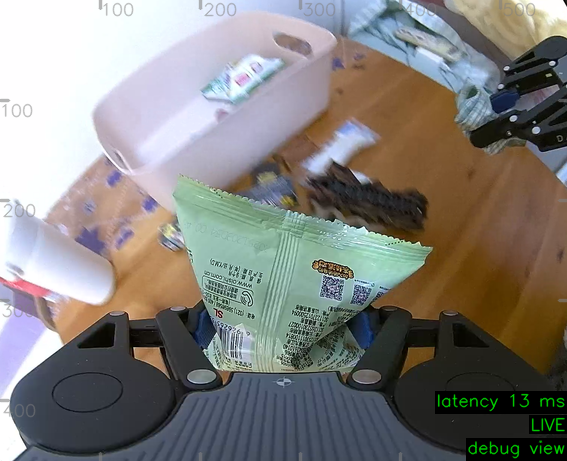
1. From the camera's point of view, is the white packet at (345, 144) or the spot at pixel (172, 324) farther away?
white packet at (345, 144)
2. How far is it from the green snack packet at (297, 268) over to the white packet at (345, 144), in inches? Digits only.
11.2
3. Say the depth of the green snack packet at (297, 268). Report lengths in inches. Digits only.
3.7
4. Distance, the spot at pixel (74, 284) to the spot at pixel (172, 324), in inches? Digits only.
10.6
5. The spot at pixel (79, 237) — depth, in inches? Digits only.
14.2
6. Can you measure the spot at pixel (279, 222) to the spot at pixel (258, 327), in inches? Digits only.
1.7
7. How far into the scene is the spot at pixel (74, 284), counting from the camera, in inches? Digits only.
10.1
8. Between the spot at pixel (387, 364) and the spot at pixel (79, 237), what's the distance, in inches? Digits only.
18.2
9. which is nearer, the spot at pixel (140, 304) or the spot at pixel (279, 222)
spot at pixel (279, 222)
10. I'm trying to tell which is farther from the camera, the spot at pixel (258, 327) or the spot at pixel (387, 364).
spot at pixel (258, 327)
